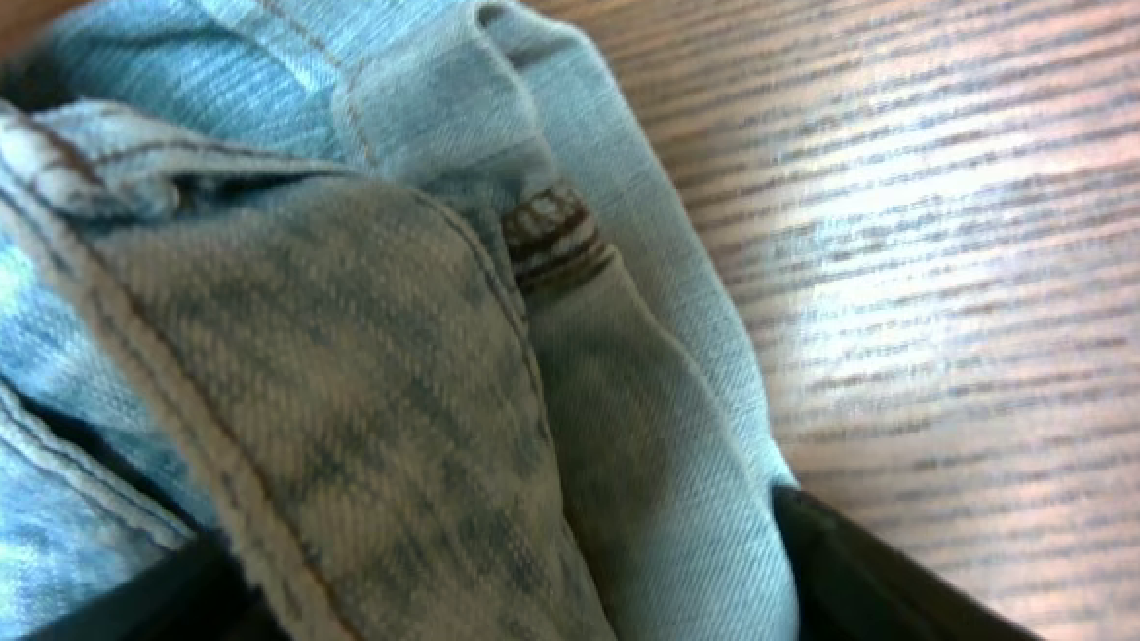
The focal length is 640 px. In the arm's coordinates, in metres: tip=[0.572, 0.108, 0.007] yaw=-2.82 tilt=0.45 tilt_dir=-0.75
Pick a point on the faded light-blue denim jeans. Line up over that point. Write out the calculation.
Faded light-blue denim jeans: pixel (332, 316)
Going straight down, the gripper lands at: (547, 515)
Gap right in the picture ≈ -0.018 m
Gap up in the picture ≈ 0.032 m
Picture right, in the arm's axes = (cos(yaw), sin(yaw)) = (cos(-2.82), sin(-2.82)) = (-0.949, -0.316)
Picture up, in the arm's axes = (-sin(yaw), cos(yaw)) = (0.316, -0.949)
Move = gap right × picture right + gap up × picture up = -0.018 × (-0.949, -0.316) + 0.032 × (0.316, -0.949) = (0.027, -0.025) m
Target = tip + move = (0.572, 0.108) + (0.027, -0.025) = (0.599, 0.083) m
Distance to move = √(0.027² + (-0.025)²) = 0.037 m
Lined up to begin with (within 0.02 m)? 0.037 ≥ 0.02, so no
